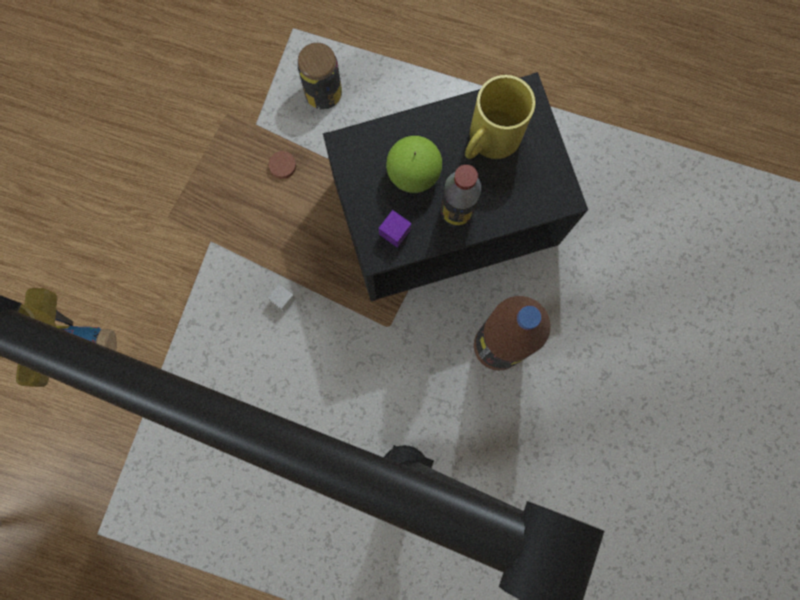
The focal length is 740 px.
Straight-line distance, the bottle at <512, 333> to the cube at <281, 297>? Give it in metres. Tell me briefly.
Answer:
Close to 0.44m.
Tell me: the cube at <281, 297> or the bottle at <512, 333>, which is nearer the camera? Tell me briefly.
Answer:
The bottle is nearer the lens.
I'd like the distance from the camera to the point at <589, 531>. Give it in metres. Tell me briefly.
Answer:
0.56m from the camera.
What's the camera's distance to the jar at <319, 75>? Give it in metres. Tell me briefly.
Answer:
Estimated at 1.26m.
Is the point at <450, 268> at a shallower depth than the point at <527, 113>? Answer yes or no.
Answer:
no
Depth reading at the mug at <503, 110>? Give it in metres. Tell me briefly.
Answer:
Maybe 1.15m.
